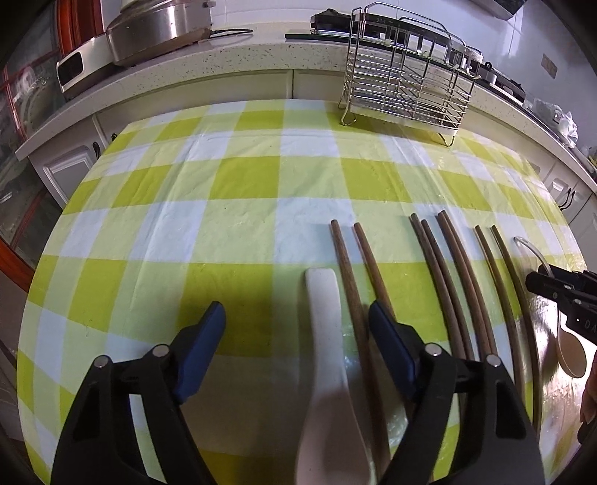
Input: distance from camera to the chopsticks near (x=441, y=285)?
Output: 13 centimetres
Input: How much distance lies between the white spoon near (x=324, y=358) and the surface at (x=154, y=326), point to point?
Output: 10 centimetres
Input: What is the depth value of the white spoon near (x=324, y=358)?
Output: 11 centimetres
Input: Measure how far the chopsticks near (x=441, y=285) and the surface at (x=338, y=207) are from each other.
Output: 9 centimetres
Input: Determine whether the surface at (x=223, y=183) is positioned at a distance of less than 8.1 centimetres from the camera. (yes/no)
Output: no
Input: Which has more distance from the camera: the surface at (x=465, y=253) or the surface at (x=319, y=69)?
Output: the surface at (x=319, y=69)
